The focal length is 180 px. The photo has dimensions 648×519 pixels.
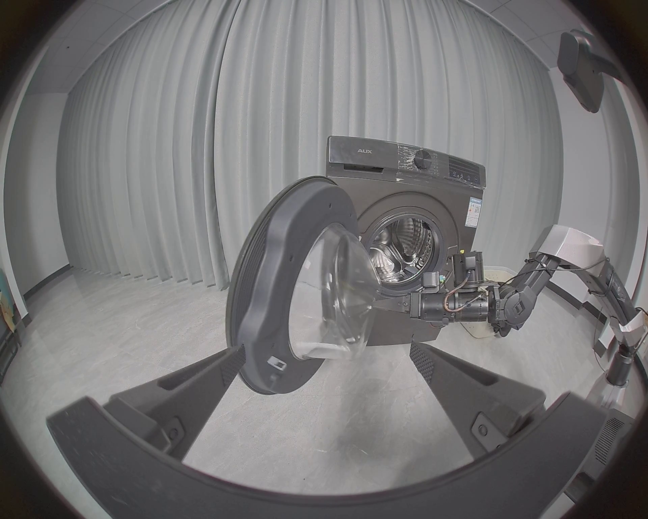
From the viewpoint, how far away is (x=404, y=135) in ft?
2.903

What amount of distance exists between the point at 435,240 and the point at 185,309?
1.398m

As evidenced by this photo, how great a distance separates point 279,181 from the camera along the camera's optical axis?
961 millimetres

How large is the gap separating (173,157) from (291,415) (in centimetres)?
153.5

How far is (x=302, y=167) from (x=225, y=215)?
22.71 inches

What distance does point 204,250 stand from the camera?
1.064m

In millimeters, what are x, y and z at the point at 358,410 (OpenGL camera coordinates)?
(122, -529, -490)

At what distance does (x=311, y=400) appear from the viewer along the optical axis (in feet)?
1.728

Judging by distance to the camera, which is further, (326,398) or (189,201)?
(189,201)

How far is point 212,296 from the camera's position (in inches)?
42.94

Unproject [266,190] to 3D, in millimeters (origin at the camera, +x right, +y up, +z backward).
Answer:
(-356, 427, -1017)

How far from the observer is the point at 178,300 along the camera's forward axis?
0.999 metres

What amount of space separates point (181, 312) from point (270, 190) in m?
0.949

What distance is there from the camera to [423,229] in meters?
0.619

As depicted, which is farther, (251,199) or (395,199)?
(251,199)

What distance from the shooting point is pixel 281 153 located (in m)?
0.891

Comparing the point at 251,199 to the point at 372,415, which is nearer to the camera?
the point at 372,415
